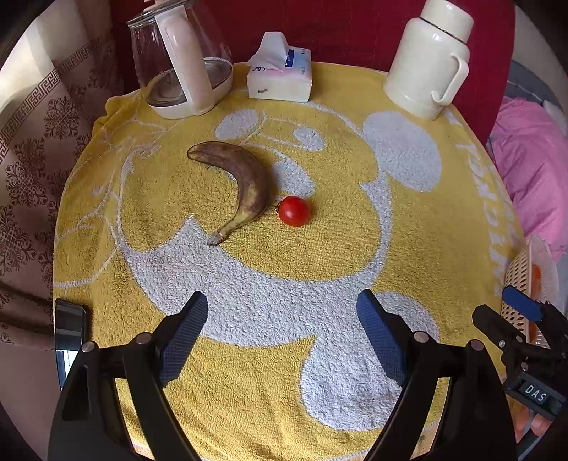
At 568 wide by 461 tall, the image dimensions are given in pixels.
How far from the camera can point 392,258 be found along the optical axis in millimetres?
205

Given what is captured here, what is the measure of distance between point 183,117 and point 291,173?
20.0 centimetres

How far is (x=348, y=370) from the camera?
6.50 inches

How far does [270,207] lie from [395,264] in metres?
0.142

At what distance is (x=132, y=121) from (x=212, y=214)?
0.852ft

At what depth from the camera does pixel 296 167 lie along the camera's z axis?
0.237m

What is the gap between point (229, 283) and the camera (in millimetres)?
193

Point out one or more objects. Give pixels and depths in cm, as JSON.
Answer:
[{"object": "yellow towel", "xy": [337, 248], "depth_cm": 20.7}, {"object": "banana", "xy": [249, 184], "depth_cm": 20.6}, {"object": "small red tomato", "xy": [294, 211], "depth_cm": 19.8}]

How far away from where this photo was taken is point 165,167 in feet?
0.765

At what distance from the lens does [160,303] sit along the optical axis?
18.2cm

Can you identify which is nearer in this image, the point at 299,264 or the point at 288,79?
the point at 299,264

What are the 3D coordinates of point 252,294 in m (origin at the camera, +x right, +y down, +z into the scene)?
(-0.026, 0.055, 0.190)

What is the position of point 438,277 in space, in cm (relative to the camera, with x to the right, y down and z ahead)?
(17.6, 4.9, 19.7)

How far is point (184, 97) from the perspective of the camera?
24.5cm

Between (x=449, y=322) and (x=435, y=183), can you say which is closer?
(x=449, y=322)

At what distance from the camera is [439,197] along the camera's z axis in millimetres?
234

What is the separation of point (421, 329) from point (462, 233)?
14.4 centimetres

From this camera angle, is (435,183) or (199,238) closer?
(199,238)
